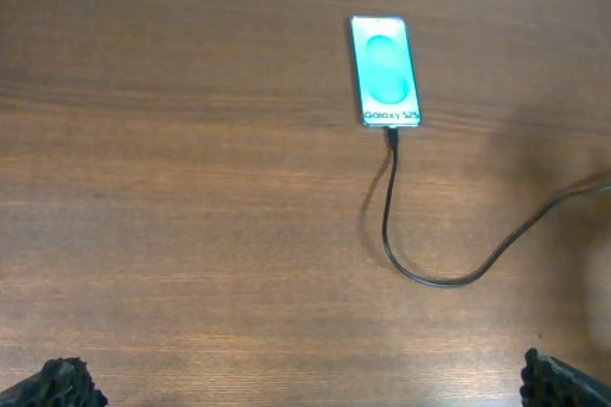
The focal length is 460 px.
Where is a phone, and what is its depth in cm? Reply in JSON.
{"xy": [385, 72], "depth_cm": 53.3}
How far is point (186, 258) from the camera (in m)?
0.439
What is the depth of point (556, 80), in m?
0.583
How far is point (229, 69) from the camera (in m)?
0.505
